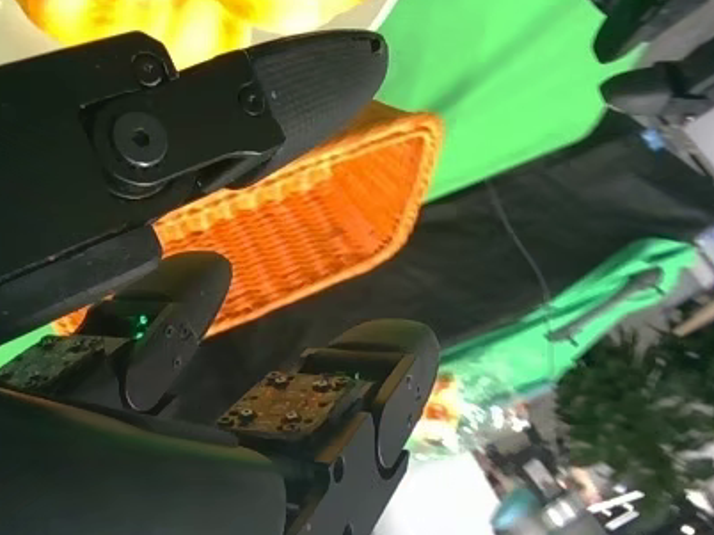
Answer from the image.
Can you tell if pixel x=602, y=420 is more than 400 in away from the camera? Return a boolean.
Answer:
False
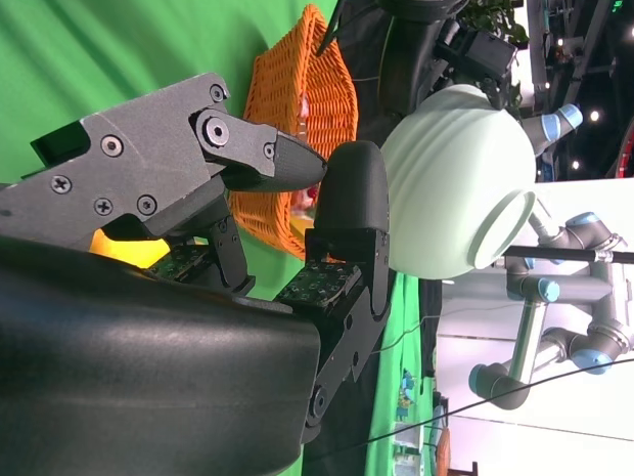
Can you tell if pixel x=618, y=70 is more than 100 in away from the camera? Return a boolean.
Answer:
True
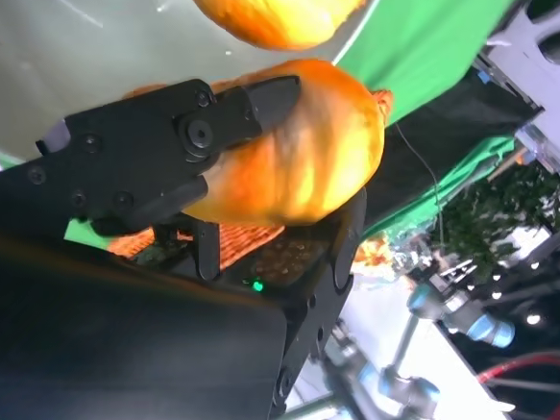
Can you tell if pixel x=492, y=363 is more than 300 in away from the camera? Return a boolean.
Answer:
False
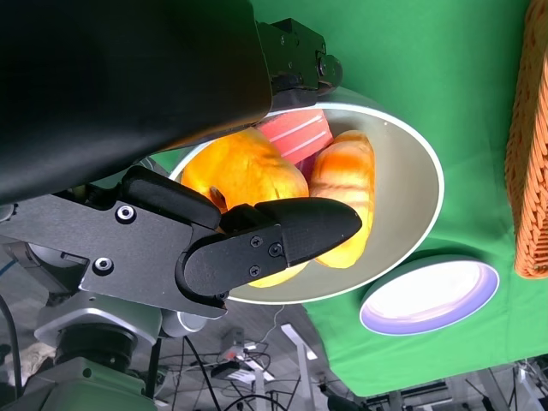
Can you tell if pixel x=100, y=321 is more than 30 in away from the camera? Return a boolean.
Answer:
False
